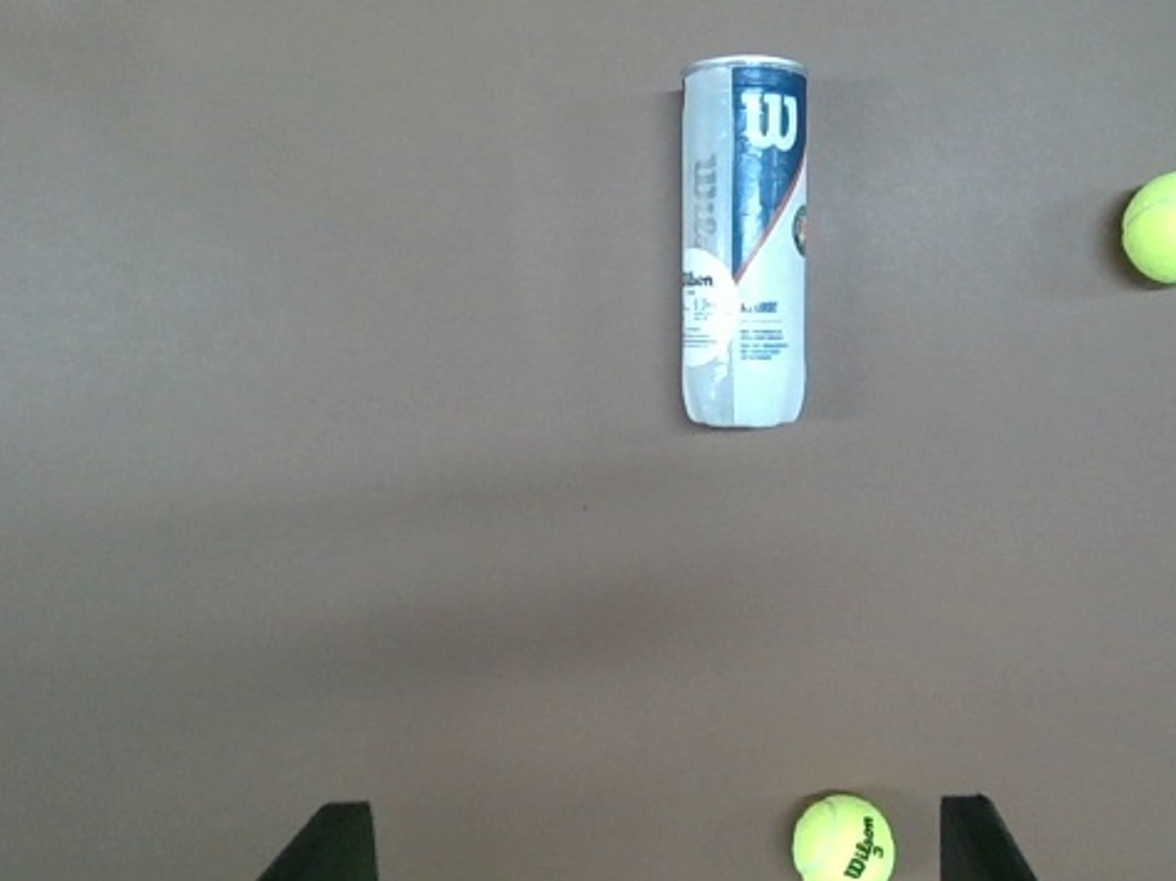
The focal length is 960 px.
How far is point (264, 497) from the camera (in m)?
0.654
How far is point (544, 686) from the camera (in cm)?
67.2
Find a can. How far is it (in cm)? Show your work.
Pixel: (748, 98)
Edges: (744, 55), (744, 425)
Size in the image = 425 − 55 = 370 px
Actual size ≈ 21.0 cm
Depth = focal length × actual size / size in the image = 960 × 21.0 / 370 = 54.5 cm
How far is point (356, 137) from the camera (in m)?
0.615
